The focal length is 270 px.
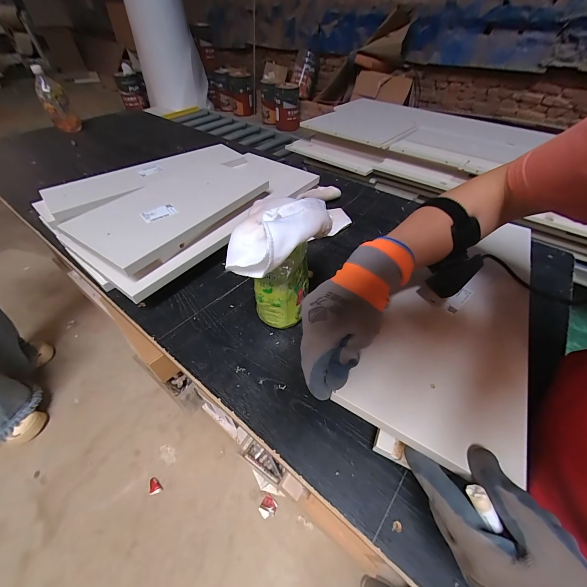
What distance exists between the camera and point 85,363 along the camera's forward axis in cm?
123.7

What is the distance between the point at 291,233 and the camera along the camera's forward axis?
265 mm

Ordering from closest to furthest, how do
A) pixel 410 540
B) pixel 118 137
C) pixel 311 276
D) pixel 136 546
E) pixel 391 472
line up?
pixel 410 540, pixel 391 472, pixel 311 276, pixel 136 546, pixel 118 137

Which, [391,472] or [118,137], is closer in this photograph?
[391,472]

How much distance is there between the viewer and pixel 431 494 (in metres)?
0.222

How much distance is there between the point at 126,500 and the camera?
895 millimetres

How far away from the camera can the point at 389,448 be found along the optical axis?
28.7 centimetres

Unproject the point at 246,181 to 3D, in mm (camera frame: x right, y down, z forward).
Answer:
(-134, -322, 763)

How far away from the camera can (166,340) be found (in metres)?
0.410

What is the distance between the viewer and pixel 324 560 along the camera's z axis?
2.604 ft

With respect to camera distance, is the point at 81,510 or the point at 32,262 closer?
the point at 81,510

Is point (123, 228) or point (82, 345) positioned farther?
point (82, 345)

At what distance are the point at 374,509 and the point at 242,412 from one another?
177mm

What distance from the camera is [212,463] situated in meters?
0.981

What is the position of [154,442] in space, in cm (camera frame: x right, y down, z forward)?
(-52.2, 56.1, 101.4)

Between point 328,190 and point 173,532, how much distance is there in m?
1.128

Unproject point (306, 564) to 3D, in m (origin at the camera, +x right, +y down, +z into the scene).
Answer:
(0.039, 0.794, 0.790)

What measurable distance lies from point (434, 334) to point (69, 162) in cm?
116.8

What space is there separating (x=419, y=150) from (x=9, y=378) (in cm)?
213.6

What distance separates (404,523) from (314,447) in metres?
0.111

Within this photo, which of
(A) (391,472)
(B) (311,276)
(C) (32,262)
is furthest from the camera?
(C) (32,262)

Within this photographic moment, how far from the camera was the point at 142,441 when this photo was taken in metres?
1.021

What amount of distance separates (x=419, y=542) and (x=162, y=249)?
49.5 cm
